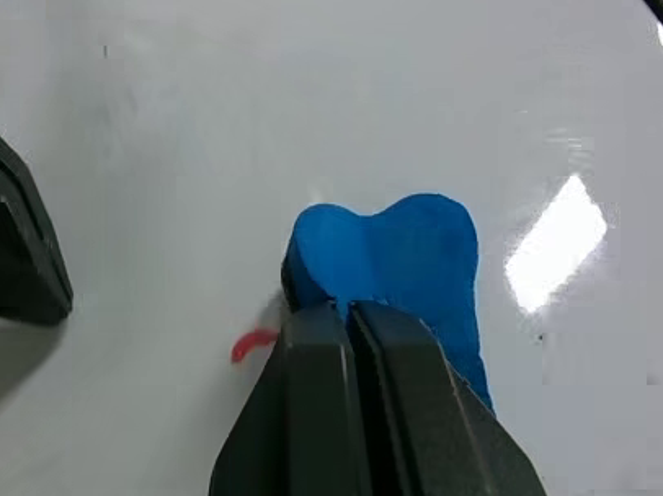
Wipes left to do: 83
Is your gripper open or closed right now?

Closed or nearly closed

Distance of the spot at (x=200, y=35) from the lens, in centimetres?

15.4 cm

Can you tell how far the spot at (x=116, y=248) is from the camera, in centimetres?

12.9 cm

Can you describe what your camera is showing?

Black gripper fingers are at a blue object with a wavy edge on a glossy white surface, with a short red mark beside it, a bright reflection on the right and a black angular object at the left edge.

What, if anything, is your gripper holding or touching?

A blue object with a wavy edge

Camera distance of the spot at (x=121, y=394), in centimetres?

11.5 cm

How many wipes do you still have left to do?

83 wipes

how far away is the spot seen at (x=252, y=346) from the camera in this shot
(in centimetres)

11.7 cm

